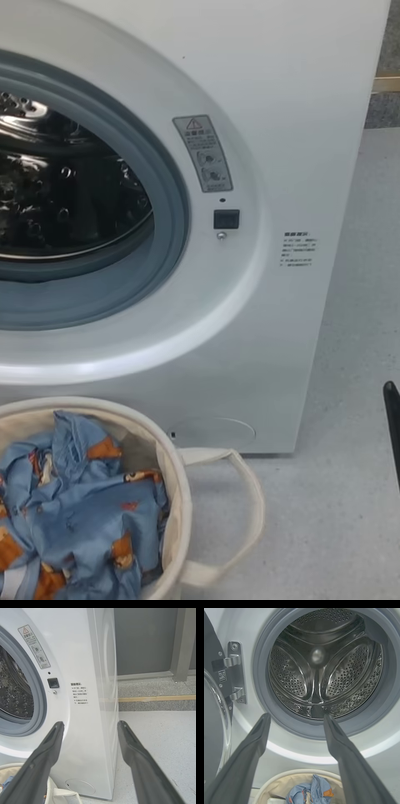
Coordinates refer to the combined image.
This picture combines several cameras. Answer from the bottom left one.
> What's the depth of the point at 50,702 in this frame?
Roughly 12.7in.
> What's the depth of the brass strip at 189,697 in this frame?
Roughly 35.0in.
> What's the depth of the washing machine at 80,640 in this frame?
Roughly 8.8in.
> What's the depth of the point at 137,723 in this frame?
Roughly 35.3in.
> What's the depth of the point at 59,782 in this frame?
Roughly 18.9in.
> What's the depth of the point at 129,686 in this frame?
Roughly 43.9in.
